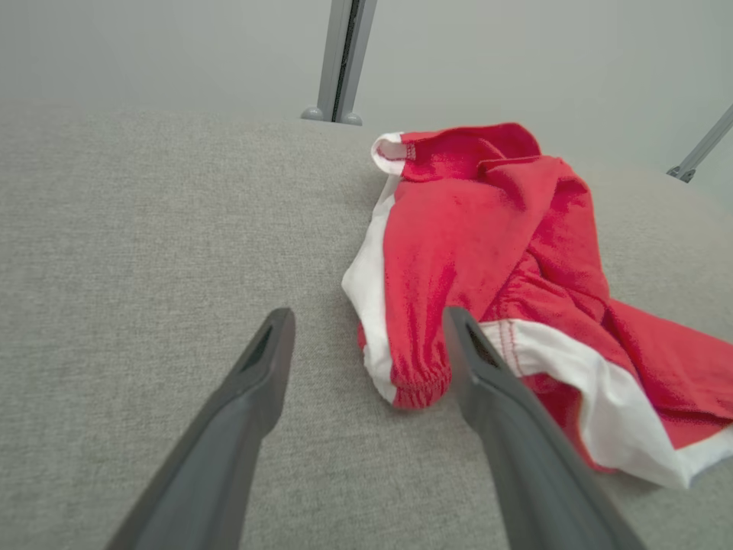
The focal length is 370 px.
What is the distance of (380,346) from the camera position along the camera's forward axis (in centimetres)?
14.2

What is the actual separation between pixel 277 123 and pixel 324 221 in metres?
0.148

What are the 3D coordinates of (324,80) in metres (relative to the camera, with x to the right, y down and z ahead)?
(-0.073, -0.337, 0.661)

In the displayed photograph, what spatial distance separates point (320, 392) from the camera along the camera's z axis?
158 millimetres

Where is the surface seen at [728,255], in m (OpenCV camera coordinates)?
(0.380, -0.021, 0.367)

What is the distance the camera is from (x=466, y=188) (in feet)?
0.626

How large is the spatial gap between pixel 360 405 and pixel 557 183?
14.2 centimetres

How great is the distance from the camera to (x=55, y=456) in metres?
0.122

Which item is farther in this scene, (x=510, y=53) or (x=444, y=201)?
(x=510, y=53)

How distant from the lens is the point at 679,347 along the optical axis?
190 mm

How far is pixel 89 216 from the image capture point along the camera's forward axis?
200mm

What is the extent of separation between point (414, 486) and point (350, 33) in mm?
686

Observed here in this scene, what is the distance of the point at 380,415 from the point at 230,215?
5.66 inches

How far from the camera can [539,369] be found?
132mm

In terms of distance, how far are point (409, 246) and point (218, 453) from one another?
0.121 m

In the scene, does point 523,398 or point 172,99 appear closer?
point 523,398

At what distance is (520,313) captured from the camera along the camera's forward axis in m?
0.146

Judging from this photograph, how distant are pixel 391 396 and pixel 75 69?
2.284 ft

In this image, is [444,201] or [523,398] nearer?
[523,398]

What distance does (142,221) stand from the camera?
0.205 metres

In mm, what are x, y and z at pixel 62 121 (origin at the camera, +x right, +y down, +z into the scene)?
(-216, -110, 268)

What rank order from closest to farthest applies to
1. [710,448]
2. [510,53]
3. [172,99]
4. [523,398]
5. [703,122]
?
[523,398] → [710,448] → [172,99] → [510,53] → [703,122]

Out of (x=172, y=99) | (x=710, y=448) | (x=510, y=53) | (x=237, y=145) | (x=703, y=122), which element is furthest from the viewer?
(x=703, y=122)
